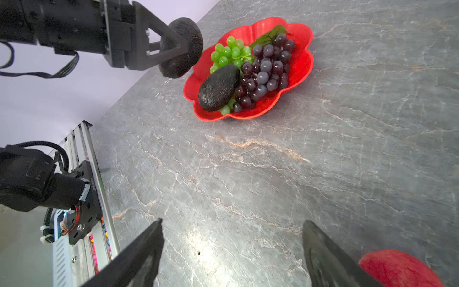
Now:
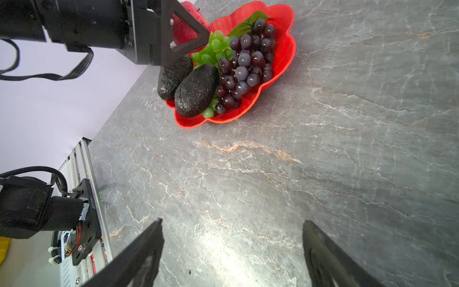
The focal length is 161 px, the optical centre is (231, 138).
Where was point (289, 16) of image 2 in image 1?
[308, 35]
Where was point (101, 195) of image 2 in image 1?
[104, 177]
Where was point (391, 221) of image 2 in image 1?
[385, 215]
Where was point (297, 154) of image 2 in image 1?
[306, 154]
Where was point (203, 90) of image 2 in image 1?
[226, 89]
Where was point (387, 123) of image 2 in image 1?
[385, 136]
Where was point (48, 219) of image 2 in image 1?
[50, 194]
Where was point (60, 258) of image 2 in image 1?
[53, 237]
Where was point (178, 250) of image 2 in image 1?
[187, 233]
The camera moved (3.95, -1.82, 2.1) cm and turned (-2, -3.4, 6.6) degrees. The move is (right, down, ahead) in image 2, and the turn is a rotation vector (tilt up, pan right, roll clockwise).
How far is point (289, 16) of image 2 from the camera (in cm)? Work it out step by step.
In image 1: (308, 35)
Lens distortion: small, but non-square pixels can throw off triangulation
Depth ≈ 23.9 cm
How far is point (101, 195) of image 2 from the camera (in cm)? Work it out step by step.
In image 1: (104, 177)
Lens distortion: small
With the camera's turn undone = (104, 177) rotated by (2, 3.4, -6.6) degrees = (124, 183)
Disparity in x = 124 - 101 = 23 px
Pixels from centre = 124 - 231 = -107 px
Depth = (focal length · move right - pixels from centre · move ahead) / disparity = (161 · 3.95 - (-107) · 2.1) / 23 = (635.95 - (-224.7)) / 23 = 860.65 / 23 = 37.4 cm
